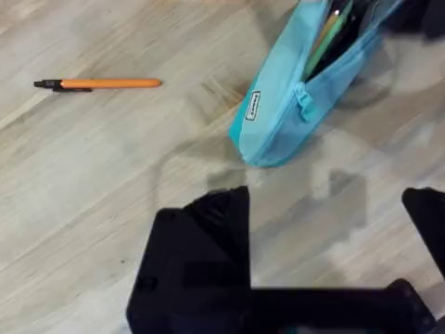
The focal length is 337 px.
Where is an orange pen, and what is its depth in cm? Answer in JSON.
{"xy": [105, 84], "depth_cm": 39.5}
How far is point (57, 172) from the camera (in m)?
0.402
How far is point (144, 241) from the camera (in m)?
0.407
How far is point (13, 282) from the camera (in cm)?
40.2
